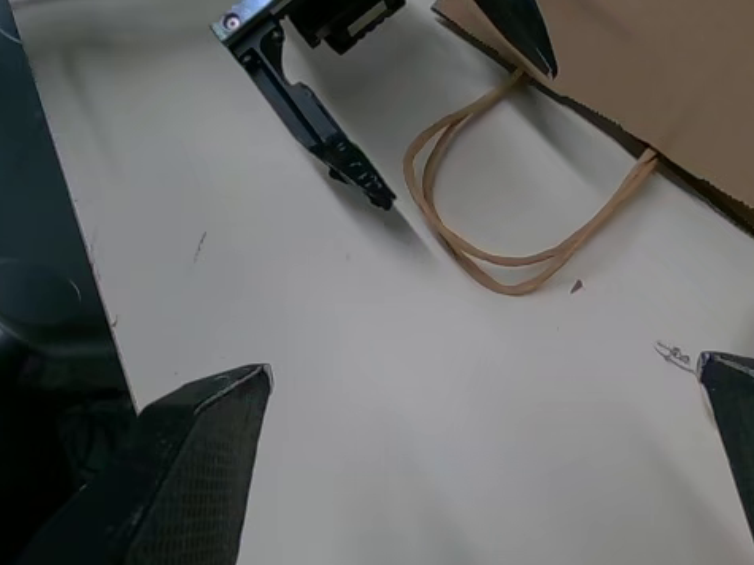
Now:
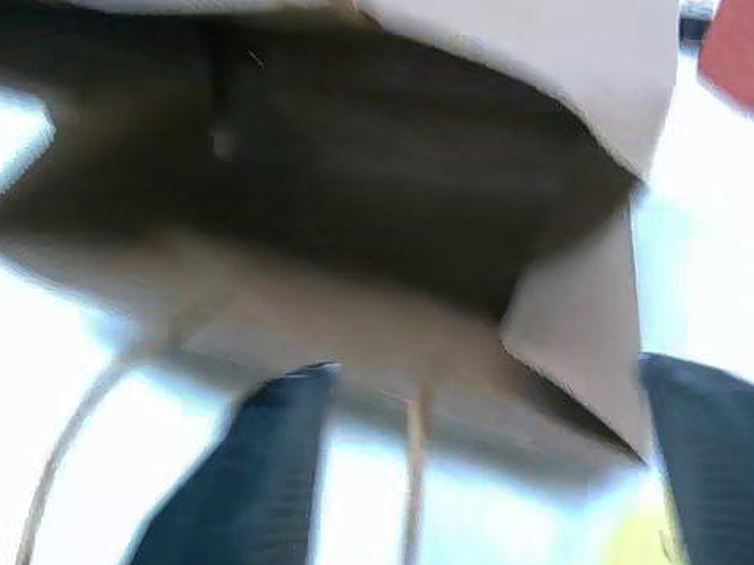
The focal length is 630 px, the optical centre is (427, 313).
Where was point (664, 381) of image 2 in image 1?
on the gripper
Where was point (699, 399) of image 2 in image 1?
on the gripper
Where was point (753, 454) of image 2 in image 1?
on the gripper
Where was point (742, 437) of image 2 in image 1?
on the gripper
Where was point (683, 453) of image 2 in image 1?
on the gripper
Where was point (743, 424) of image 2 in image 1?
on the gripper
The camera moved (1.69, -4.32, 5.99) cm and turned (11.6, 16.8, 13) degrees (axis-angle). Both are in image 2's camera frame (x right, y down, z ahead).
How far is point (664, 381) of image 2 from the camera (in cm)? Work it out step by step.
In image 1: it moves with the camera, so can't triangulate
Estimated depth ≈ 9.4 cm
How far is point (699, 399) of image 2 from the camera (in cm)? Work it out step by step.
In image 1: it moves with the camera, so can't triangulate
Estimated depth ≈ 8.3 cm
